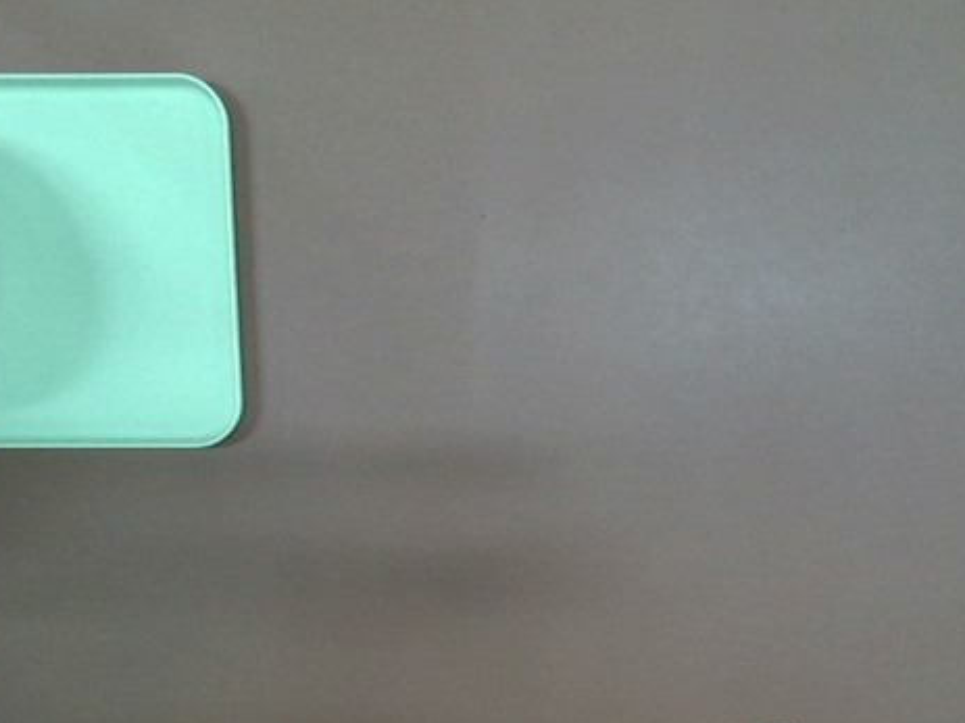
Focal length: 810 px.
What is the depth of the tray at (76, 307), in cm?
58.5
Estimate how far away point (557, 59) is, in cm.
56.6
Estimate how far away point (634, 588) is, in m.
0.611
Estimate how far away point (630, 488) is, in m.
0.602
